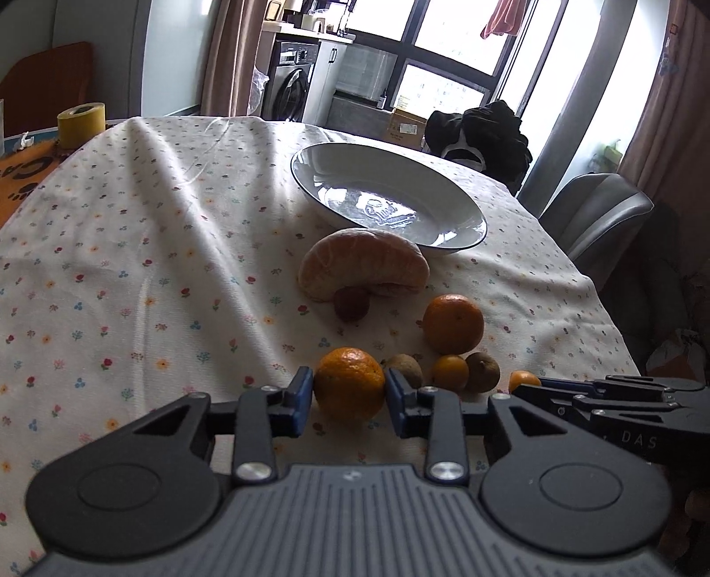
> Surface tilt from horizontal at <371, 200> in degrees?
approx. 2°
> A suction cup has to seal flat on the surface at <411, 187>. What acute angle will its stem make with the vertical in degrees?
approx. 29°
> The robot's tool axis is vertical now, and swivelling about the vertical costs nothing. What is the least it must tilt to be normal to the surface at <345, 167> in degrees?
approx. 33°
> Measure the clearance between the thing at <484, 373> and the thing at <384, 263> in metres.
approx. 0.059 meters
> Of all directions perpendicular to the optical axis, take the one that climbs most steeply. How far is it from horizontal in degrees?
approx. 48°
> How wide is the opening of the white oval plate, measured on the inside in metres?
approx. 0.198 meters
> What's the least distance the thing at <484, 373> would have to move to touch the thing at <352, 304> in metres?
approx. 0.075 meters
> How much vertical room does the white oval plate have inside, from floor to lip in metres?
approx. 0.033 meters
